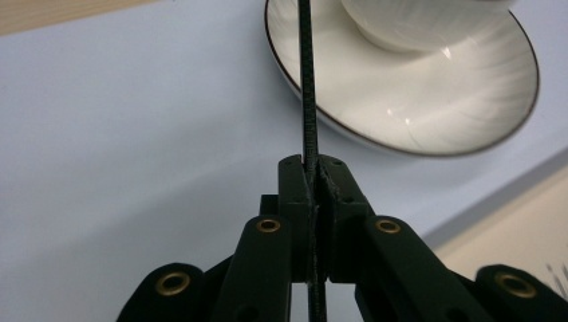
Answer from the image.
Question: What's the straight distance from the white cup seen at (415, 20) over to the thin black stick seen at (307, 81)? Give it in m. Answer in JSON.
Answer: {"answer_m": 0.096}

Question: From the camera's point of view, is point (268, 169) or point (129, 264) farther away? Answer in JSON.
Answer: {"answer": "point (268, 169)"}

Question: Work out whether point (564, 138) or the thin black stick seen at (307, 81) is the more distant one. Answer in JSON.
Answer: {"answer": "point (564, 138)"}

